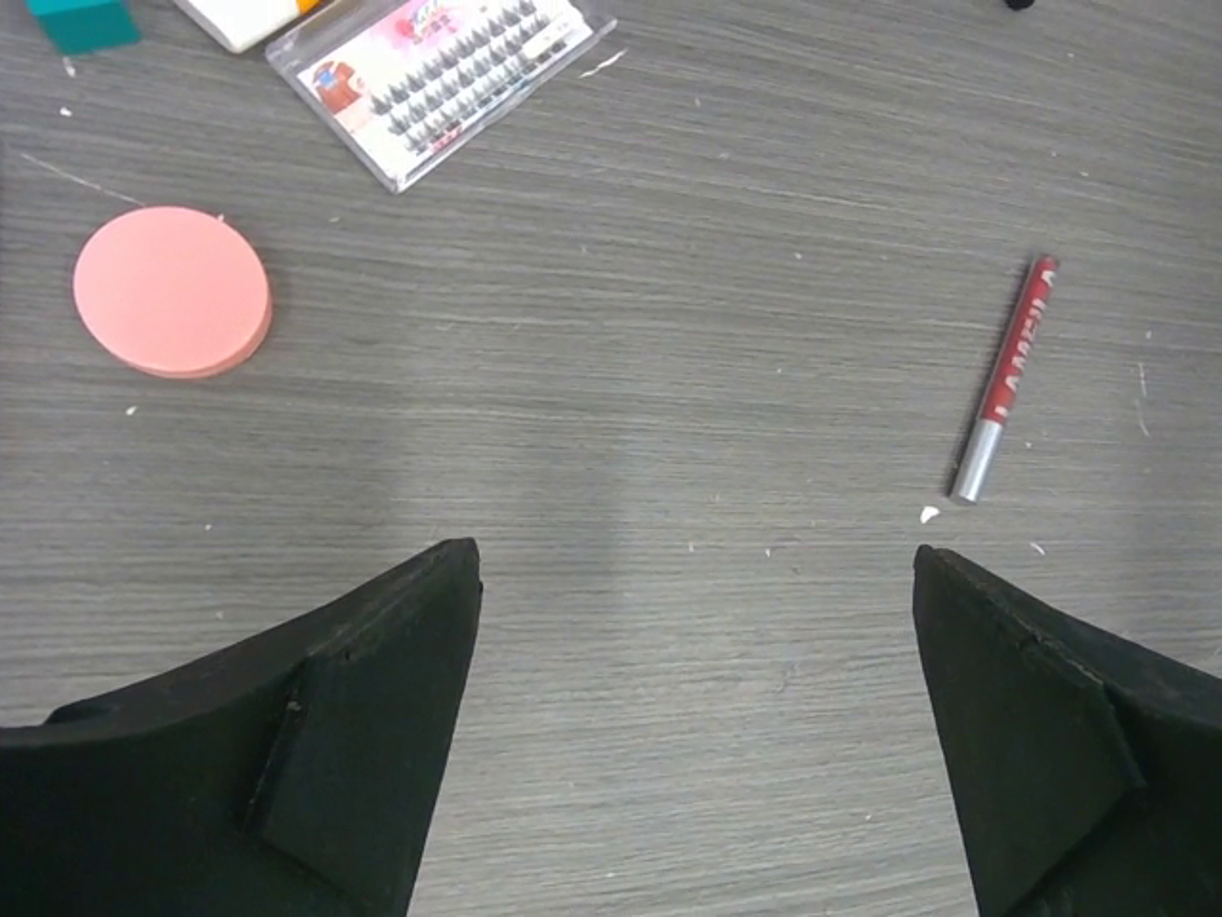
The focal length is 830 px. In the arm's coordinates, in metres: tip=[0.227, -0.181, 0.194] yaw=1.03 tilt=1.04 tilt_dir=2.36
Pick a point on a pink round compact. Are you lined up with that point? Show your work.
Pink round compact: pixel (170, 285)
Going straight down, the gripper lands at: (524, 562)
Offset right in the image ≈ -0.120 m
Offset up in the image ≈ 0.089 m
Image right, in the arm's axes = (cos(yaw), sin(yaw)) = (cos(1.03), sin(1.03)) = (0.515, 0.857)
Image up, in the arm's axes = (-sin(yaw), cos(yaw)) = (-0.857, 0.515)
Move = offset right × image right + offset up × image up = -0.120 × (0.515, 0.857) + 0.089 × (-0.857, 0.515) = (-0.138, -0.057) m
Target = tip + move = (0.227, -0.181) + (-0.138, -0.057) = (0.089, -0.238) m
Distance to move = √((-0.138)² + (-0.057)²) = 0.149 m
Lined up (within 0.02 m)? 0.149 ≥ 0.02, so no
